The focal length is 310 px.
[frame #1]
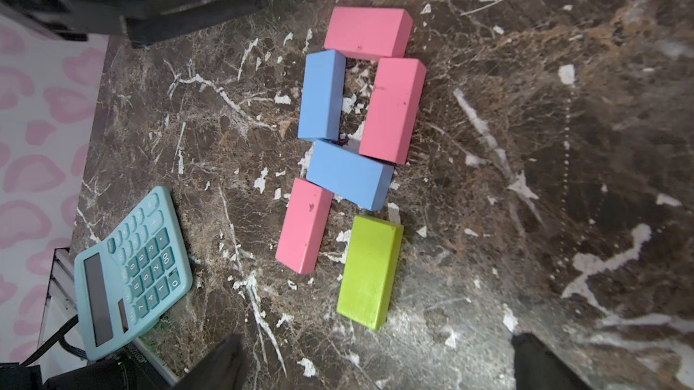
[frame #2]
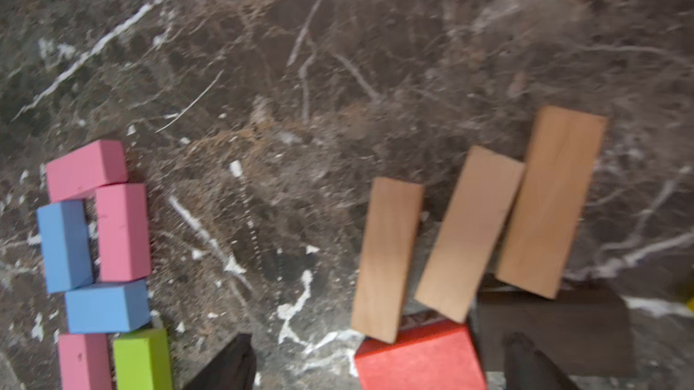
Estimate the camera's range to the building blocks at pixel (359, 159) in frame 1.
About 0.201 m
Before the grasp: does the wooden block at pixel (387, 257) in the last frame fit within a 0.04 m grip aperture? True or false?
True
